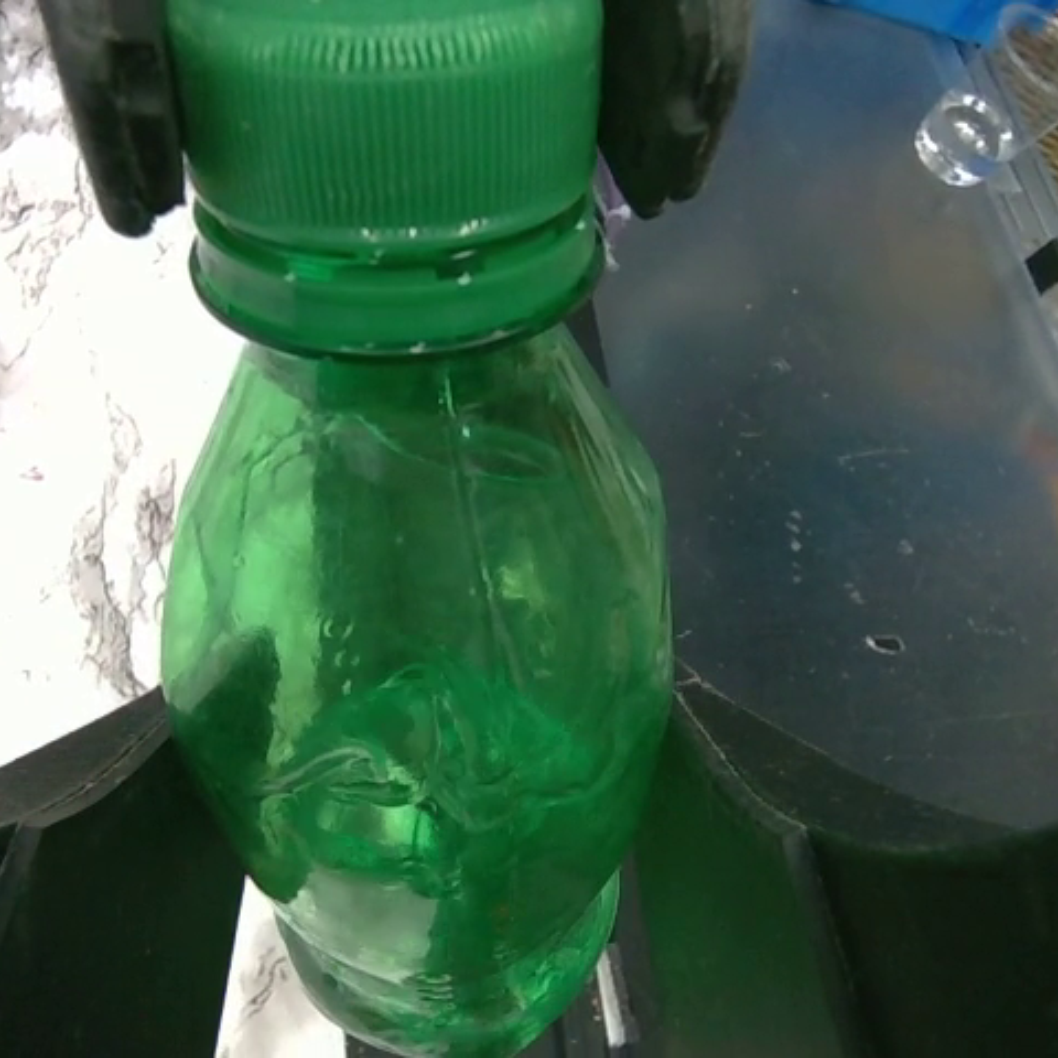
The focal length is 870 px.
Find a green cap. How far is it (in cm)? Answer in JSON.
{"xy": [393, 153], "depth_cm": 5.8}
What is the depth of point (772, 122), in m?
0.61
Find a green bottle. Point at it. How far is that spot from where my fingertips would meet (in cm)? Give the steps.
Where the fingertips would meet: pixel (442, 648), depth ≈ 14.9 cm
Green bottle: pixel (417, 638), depth ≈ 8.3 cm
Forward = object depth - fingertip depth = 8.3 - 14.9 = -6.6 cm
Right of the fingertips ≈ 0.0 cm
Down from the fingertips ≈ -0.9 cm
Total distance = √(forward² + right² + down²) = √((-6.6)² + 0.0² + (-0.9)²) = 6.7 cm
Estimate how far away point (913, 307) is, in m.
0.58
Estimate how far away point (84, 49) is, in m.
0.05
